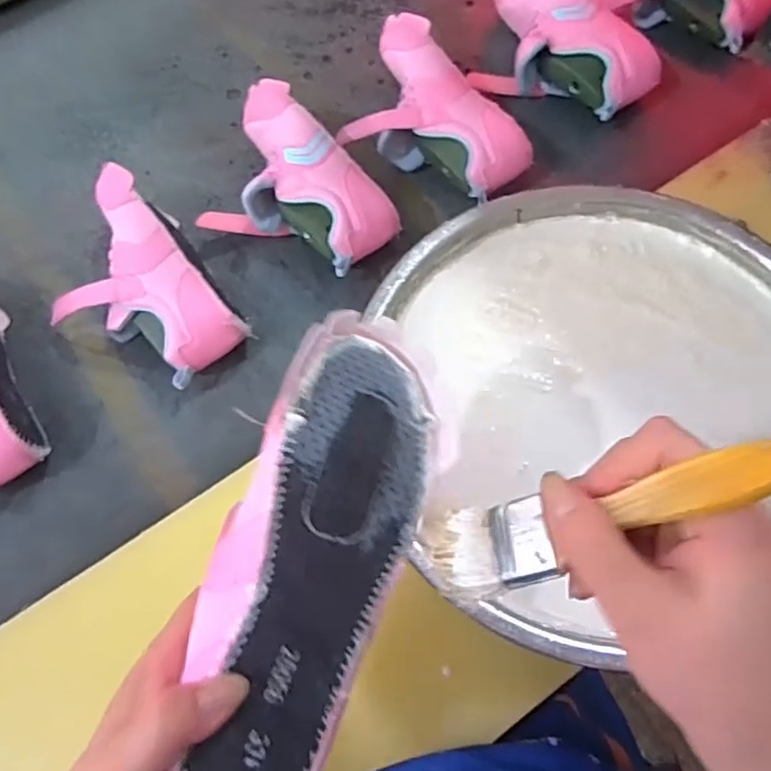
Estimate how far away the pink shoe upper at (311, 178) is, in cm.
65.1
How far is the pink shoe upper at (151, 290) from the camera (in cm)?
61.1
